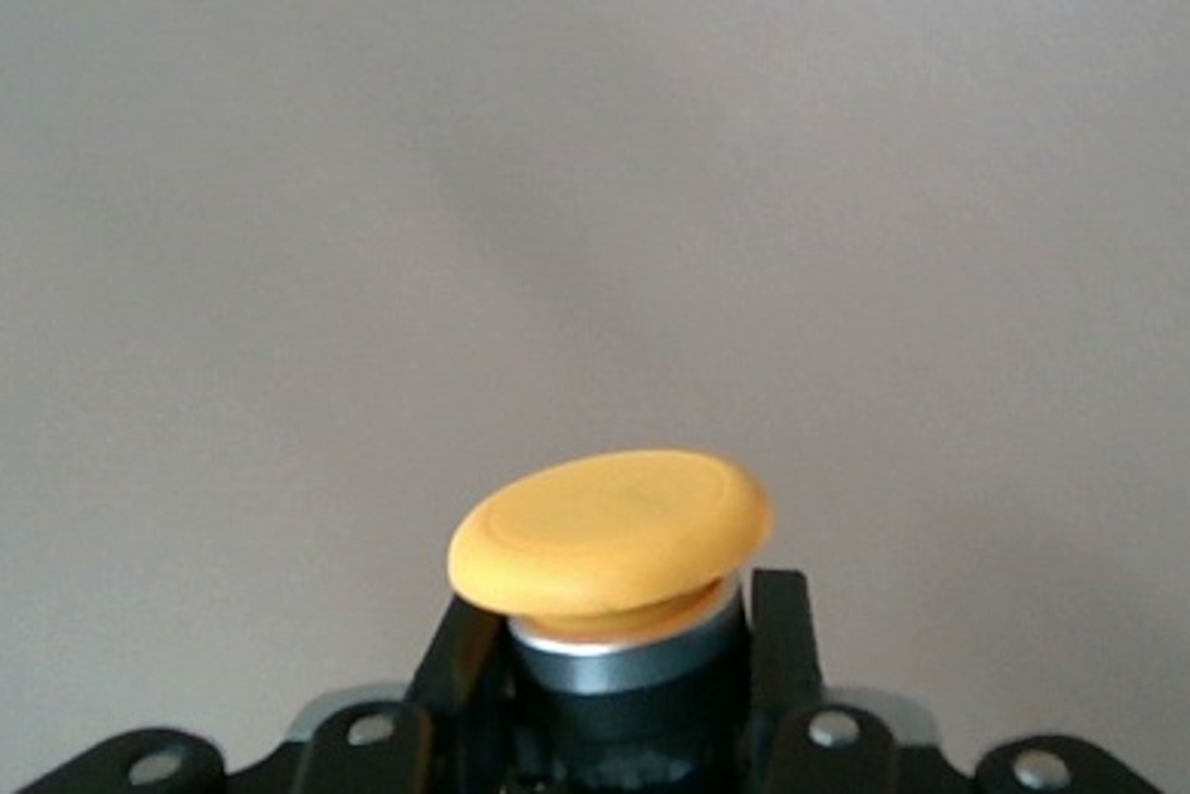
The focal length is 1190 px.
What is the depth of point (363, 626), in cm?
42.6
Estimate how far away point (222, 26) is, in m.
0.435
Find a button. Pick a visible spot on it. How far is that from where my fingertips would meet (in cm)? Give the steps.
Where the fingertips would meet: at (631, 683), depth ~ 16.4 cm
Button: at (605, 544), depth ~ 12.8 cm
Forward = object depth - fingertip depth = 12.8 - 16.4 = -3.6 cm
Right of the fingertips ~ 0.0 cm
Down from the fingertips ~ -2.9 cm
Straight-line distance = sqrt(forward**2 + right**2 + down**2) = sqrt((-3.6)**2 + 0.0**2 + (-2.9)**2) = 4.6 cm
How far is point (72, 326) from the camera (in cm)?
46.8
